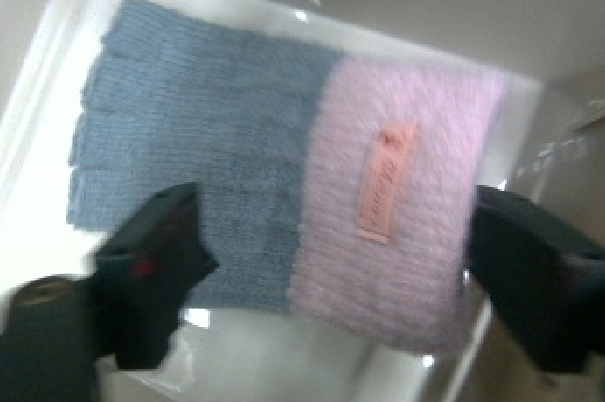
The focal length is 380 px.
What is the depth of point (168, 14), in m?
0.151
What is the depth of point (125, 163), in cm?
14.0
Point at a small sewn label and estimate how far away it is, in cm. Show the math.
Pixel: (392, 147)
Edge pixels: (369, 237), (399, 124)
Span in pixels = √((399 - 369)² + (237 - 124)²) = 117 px
Real span ≈ 2.9 cm
Depth = focal length × real span / span in pixels = 380 × 2.9 / 117 = 9.4 cm
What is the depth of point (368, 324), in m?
0.096
